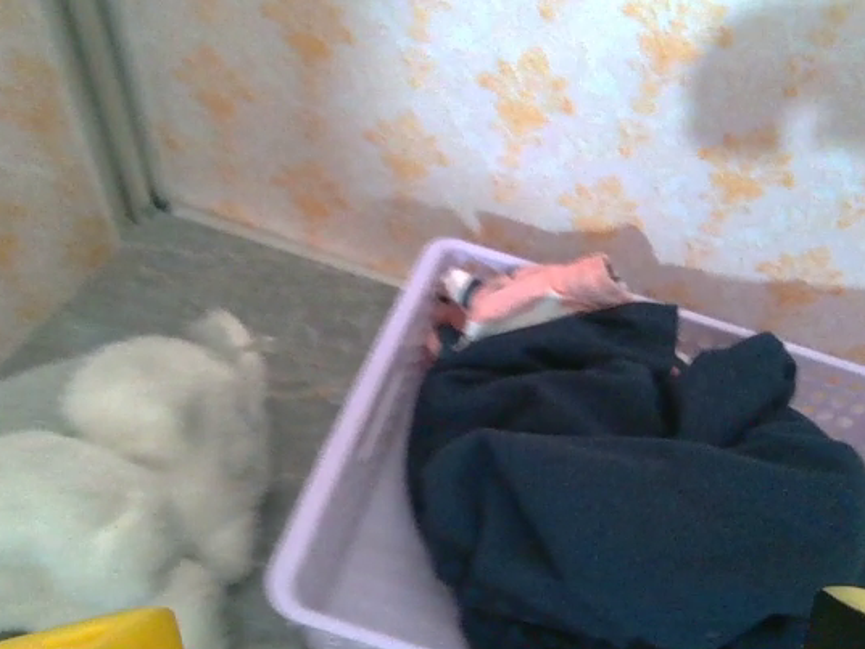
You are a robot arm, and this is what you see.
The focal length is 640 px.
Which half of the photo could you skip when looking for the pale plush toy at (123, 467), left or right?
right
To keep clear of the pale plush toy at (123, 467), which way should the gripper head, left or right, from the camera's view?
right
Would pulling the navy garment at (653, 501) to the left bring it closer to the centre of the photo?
yes
